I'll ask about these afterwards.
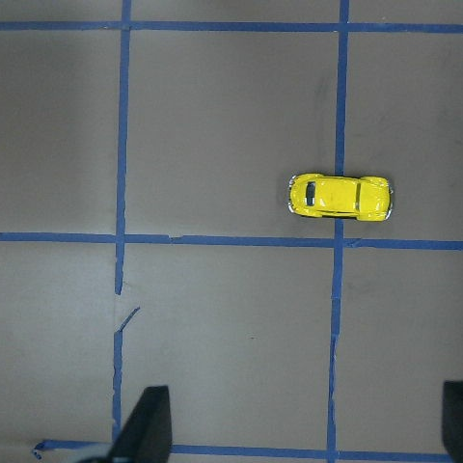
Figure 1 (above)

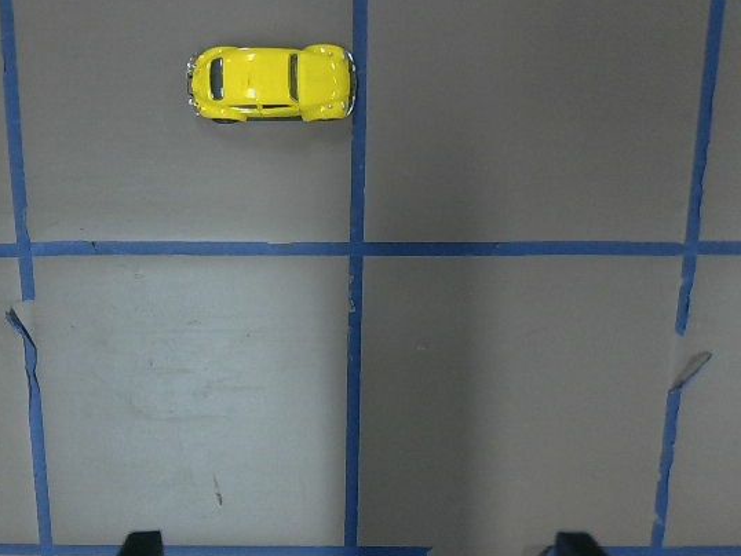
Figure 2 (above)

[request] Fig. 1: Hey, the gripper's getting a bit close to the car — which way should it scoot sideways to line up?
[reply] Right.
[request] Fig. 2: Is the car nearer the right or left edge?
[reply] Left.
